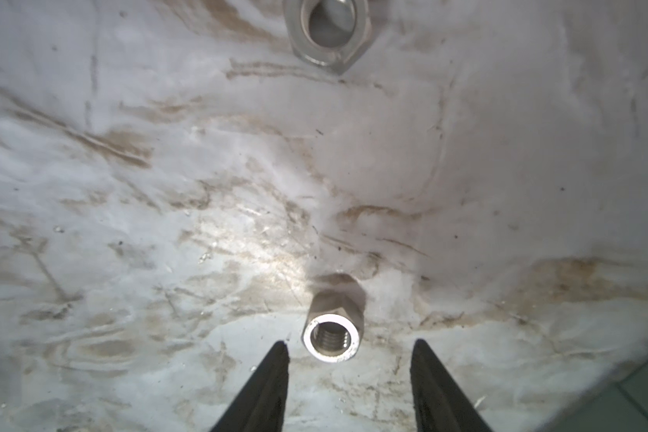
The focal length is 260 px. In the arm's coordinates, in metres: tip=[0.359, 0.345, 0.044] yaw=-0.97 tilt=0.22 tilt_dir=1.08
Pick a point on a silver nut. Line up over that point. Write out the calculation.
Silver nut: pixel (326, 5)
Where the gripper would land: (351, 330)
Gap right in the picture ≈ -0.008 m
Gap up in the picture ≈ 0.109 m
Picture right, in the arm's axes = (cos(yaw), sin(yaw)) = (cos(-0.97), sin(-0.97)) = (0.565, -0.825)
Picture up, in the arm's axes = (-sin(yaw), cos(yaw)) = (0.825, 0.565)
Move = gap right × picture right + gap up × picture up = -0.008 × (0.565, -0.825) + 0.109 × (0.825, 0.565) = (0.085, 0.068) m
Goal = tip + move = (0.359, 0.345) + (0.085, 0.068) = (0.444, 0.413) m
Distance to move = √(0.085² + 0.068²) = 0.109 m
Lined up already (within 0.02 m)? 0.109 ≥ 0.02, so no
